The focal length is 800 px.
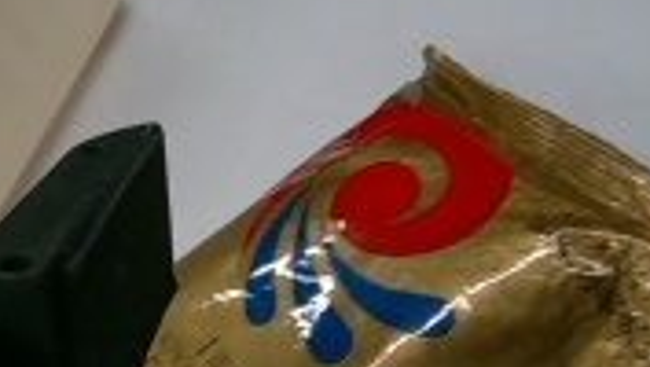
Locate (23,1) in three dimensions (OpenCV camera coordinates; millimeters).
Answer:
(-85, -52, 226)

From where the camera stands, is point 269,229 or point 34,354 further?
point 269,229

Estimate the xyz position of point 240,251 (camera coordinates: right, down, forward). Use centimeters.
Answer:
(-1.6, 1.3, 15.4)

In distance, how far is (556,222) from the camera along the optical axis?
134 millimetres

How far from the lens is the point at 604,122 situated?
0.171 metres

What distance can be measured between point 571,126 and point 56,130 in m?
0.158

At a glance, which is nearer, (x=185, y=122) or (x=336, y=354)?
(x=336, y=354)

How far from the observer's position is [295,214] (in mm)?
154

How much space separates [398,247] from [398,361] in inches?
0.83

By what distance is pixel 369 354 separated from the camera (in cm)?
13.0

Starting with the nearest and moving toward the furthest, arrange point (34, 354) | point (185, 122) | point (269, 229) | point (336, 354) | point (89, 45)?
1. point (34, 354)
2. point (336, 354)
3. point (269, 229)
4. point (185, 122)
5. point (89, 45)

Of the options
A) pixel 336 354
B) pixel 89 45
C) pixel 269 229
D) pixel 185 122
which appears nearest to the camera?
pixel 336 354

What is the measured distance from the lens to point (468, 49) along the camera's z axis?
20.0 cm

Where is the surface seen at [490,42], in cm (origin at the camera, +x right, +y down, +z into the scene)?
(4.2, -3.6, 19.9)

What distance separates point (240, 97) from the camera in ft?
0.729

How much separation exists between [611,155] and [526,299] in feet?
0.119

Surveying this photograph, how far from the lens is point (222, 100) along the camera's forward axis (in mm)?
225

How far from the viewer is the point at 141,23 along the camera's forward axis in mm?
264

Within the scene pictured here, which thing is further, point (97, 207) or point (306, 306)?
point (306, 306)

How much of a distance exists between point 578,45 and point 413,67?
0.041 meters

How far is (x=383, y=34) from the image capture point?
0.708 ft

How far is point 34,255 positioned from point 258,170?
0.130 meters
